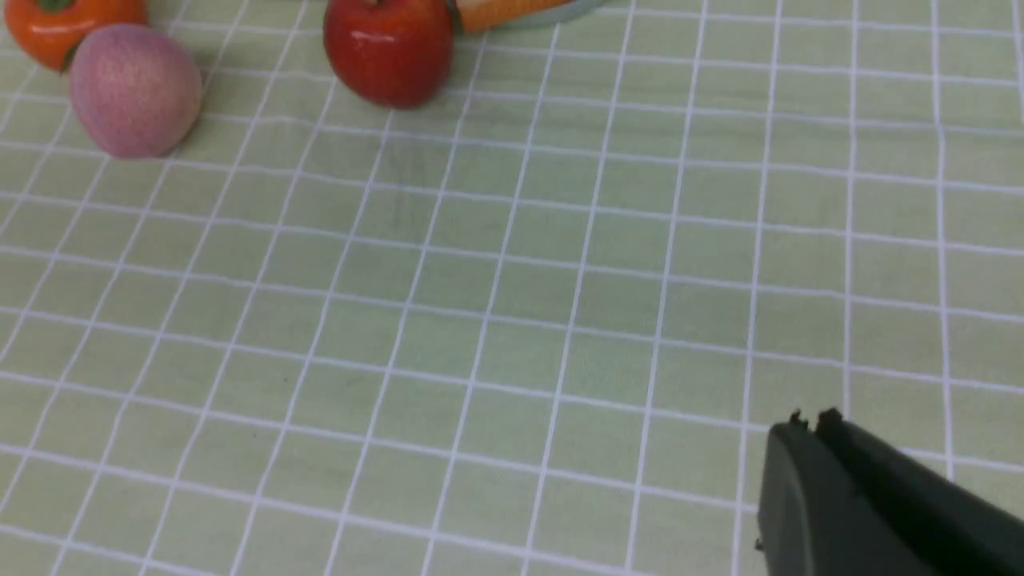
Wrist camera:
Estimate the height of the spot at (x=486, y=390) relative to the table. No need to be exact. about 0 cm
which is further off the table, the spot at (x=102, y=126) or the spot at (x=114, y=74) the spot at (x=114, y=74)
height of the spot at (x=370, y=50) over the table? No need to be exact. about 6 cm
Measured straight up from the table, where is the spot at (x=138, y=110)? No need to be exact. about 5 cm
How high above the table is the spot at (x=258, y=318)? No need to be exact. about 0 cm
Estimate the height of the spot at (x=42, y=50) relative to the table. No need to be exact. about 4 cm
